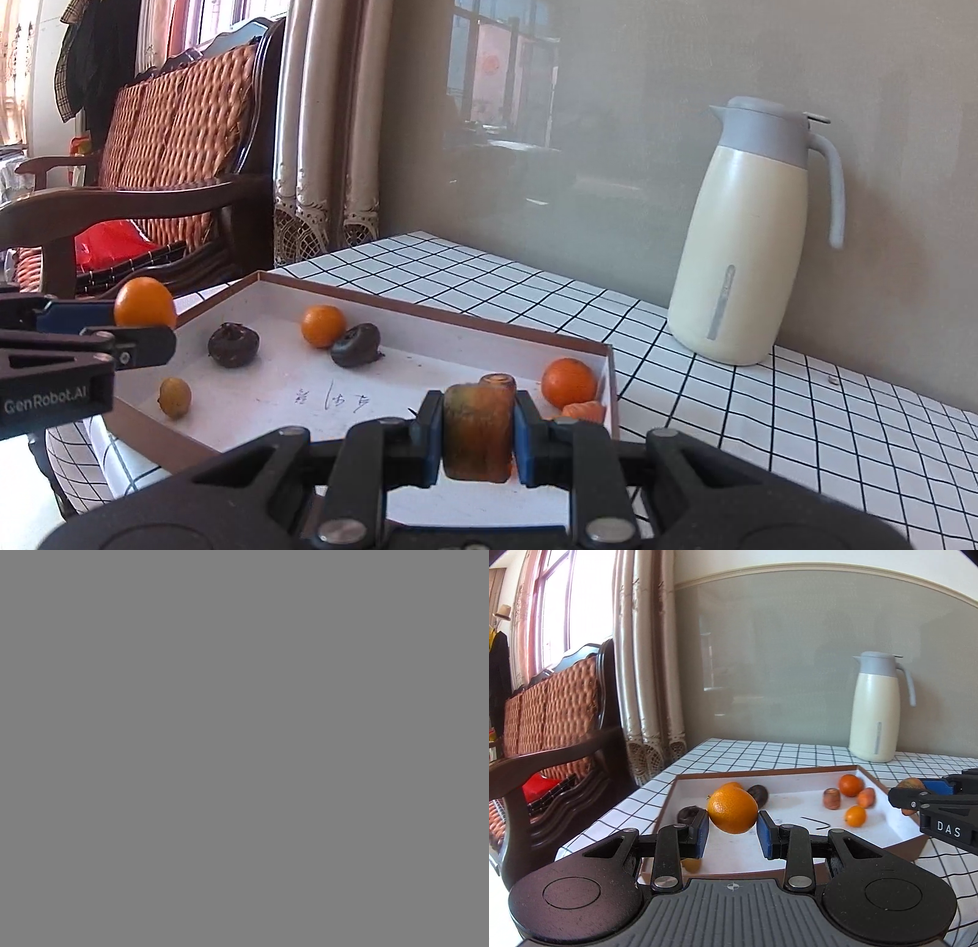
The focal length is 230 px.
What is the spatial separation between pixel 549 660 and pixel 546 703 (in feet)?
2.777

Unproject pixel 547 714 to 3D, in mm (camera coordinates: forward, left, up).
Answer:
(839, 923, 234)

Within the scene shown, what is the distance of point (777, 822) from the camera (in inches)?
12.75

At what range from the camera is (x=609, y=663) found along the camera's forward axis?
0.667 meters

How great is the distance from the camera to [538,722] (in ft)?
2.894

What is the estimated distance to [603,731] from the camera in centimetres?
68.0

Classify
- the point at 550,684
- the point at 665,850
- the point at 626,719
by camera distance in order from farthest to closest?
1. the point at 550,684
2. the point at 626,719
3. the point at 665,850

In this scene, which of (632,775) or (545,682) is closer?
(632,775)

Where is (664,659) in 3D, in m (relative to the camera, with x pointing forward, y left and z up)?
(0.637, 0.213, 0.314)

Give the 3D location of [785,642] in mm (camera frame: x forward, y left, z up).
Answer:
(598, -152, 350)

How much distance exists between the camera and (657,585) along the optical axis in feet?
1.788

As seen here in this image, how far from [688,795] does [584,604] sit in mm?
1385

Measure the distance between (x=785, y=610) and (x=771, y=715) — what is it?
0.335m

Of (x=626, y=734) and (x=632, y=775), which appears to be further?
(x=632, y=775)

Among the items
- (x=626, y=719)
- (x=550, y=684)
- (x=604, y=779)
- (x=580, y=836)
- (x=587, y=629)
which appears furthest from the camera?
(x=587, y=629)

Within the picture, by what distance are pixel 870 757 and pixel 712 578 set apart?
0.736 m

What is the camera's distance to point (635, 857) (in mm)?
82

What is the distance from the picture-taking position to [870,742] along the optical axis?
1.610ft

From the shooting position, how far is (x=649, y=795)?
414mm

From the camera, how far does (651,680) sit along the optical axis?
63.5 centimetres

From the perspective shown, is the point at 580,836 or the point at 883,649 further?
the point at 883,649

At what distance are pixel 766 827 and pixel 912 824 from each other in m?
0.257

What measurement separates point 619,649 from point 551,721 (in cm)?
56.2
